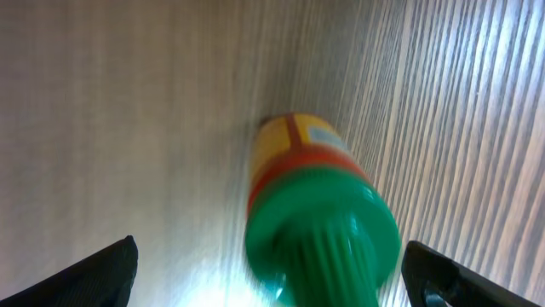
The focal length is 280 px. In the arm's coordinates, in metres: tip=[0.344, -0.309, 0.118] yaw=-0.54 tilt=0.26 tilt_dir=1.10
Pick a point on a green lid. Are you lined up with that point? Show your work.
Green lid: pixel (322, 234)
Going straight down, the gripper lands at: (270, 240)
Offset right in the image ≈ 0.018 m
Offset up in the image ≈ 0.006 m
Image right, in the arm's axes = (cos(yaw), sin(yaw)) = (cos(-0.54), sin(-0.54)) = (0.858, -0.514)
Image up, in the arm's axes = (-sin(yaw), cos(yaw)) = (0.514, 0.858)
Move = offset right × image right + offset up × image up = 0.018 × (0.858, -0.514) + 0.006 × (0.514, 0.858) = (0.019, -0.004) m
New position = tip + move = (0.344, -0.309) + (0.019, -0.004) = (0.363, -0.313) m
Distance to move = √(0.019² + (-0.004)²) = 0.019 m
Lined up (within 0.02 m)? 0.019 < 0.02, so yes
